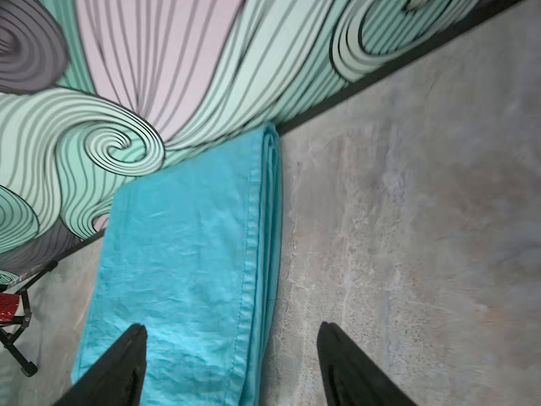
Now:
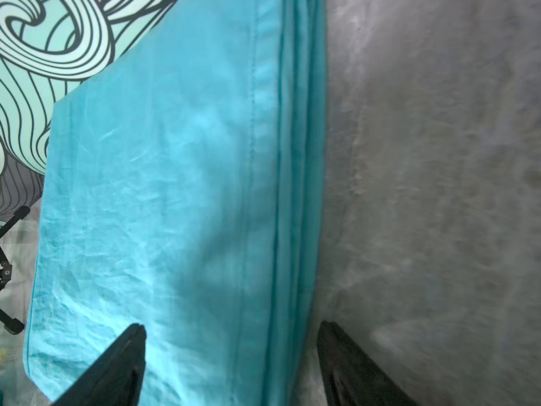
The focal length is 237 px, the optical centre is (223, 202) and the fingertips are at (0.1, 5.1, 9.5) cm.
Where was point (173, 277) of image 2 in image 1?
[203, 296]
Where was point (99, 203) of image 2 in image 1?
[148, 256]
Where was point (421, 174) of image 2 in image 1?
[318, 247]
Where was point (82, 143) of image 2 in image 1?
[135, 217]
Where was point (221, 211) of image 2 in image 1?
[231, 260]
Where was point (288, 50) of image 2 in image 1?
[264, 191]
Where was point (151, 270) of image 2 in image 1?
[190, 293]
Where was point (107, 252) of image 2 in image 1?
[154, 287]
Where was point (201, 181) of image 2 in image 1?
[221, 245]
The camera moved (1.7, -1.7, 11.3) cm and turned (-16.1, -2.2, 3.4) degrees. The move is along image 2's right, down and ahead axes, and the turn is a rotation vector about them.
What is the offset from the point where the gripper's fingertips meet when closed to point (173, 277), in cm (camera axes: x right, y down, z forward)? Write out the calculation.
In image 1: (203, 296)
Lens distortion: small, but non-square pixels can throw off triangulation
Depth by eye ≈ 11.4 cm
Right of the camera ≈ -2.4 cm
Down from the camera ≈ 3.4 cm
From the fingertips = (right, down, depth) - fingertips = (-2.4, 3.4, 11.4) - (0.1, 5.1, 9.5) = (-2.5, -1.7, 1.9) cm
Between the fingers? no
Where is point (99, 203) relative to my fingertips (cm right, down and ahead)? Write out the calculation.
In image 1: (148, 256)
Lens distortion: small
Corrected for the turn = (148, 256) rotated by (16.1, 2.2, -3.4) degrees = (161, 192)
Disparity in x = 161 - 99 = 62 px
Pixels from centre = 161 - 223 = -62 px
Depth = (focal length · move right - pixels from centre · move ahead) / disparity = (237 · 1.7 - (-62) · 11.3) / 62 = (402.9 - (-700.6)) / 62 = 1103.5 / 62 = 17.8 cm
Right of the camera = (x - centre x) · depth / focal length = (99 - 223) · 17.8 / 237 = -9.3 cm
Down from the camera = (y - centre y) · depth / focal length = (203 - 202) · 17.8 / 237 = 0.1 cm
From the fingertips = (right, down, depth) - fingertips = (-9.3, 0.1, 17.8) - (0.1, 5.1, 9.5) = (-9.4, -5.0, 8.3) cm
Between the fingers? no
